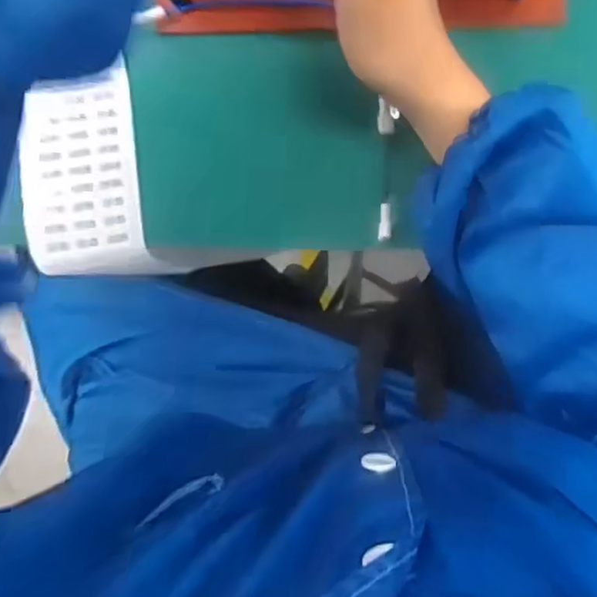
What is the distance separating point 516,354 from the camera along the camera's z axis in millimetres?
338

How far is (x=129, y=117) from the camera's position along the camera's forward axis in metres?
0.400

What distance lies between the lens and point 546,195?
0.921ft

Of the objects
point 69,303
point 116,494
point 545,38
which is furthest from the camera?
point 69,303

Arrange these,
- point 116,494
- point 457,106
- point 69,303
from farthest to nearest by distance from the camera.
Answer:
point 69,303 > point 116,494 > point 457,106

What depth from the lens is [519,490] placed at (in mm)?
309

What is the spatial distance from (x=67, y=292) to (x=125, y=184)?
0.156 meters

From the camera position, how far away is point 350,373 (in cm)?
49.5

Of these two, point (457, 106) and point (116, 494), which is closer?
point (457, 106)

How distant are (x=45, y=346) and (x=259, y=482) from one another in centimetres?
27.9

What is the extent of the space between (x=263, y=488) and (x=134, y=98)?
238 millimetres

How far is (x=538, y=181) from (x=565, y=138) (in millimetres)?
25

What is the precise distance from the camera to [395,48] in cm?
28.2

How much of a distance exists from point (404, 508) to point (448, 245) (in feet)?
0.414

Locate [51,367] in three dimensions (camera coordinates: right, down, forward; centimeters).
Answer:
(-17.9, 4.4, 55.4)

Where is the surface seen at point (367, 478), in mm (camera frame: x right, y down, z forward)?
(41, 91, 346)

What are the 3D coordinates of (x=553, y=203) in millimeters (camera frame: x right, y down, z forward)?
(126, -46, 281)

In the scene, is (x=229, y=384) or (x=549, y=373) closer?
(x=549, y=373)

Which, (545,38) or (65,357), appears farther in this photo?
(65,357)

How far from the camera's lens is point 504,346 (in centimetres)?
34.0

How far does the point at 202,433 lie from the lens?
43.2cm

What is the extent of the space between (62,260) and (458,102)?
0.847 feet

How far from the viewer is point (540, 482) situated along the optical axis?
12.18 inches
